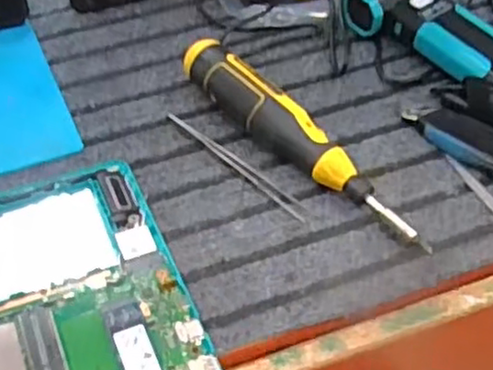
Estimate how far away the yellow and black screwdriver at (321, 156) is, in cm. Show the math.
Edge pixels: (184, 51), (427, 247)
Actual size across the view ≈ 21.2 cm
Apparent size = √((427 − 184)² + (247 − 51)²) = 312 px
Focal length ≈ 710 px
Distance from the camera = focal length × actual size ÷ apparent size = 710 × 21.2 ÷ 312 = 48.2 cm
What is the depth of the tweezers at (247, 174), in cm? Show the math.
Edge pixels: (171, 113), (310, 221)
Actual size across the view ≈ 12.3 cm
Apparent size = √((310 − 171)² + (221 − 113)²) = 176 px
Distance from the camera = focal length × actual size ÷ apparent size = 710 × 12.3 ÷ 176 = 49.6 cm
